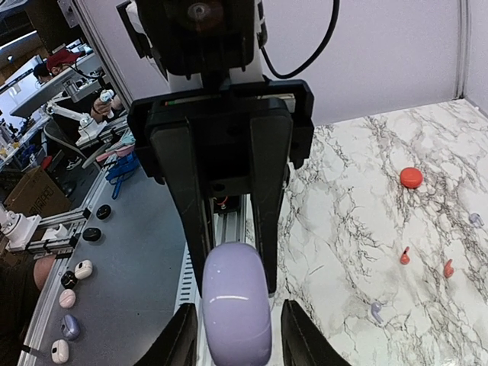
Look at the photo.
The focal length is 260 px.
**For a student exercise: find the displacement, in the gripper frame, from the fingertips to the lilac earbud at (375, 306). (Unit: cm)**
right 20.1; down 21.6; forward 14.3

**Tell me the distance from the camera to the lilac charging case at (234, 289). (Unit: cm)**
7.4

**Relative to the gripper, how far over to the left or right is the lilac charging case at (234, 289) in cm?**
left 0.2

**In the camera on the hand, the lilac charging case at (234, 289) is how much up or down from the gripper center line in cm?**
up 2.6

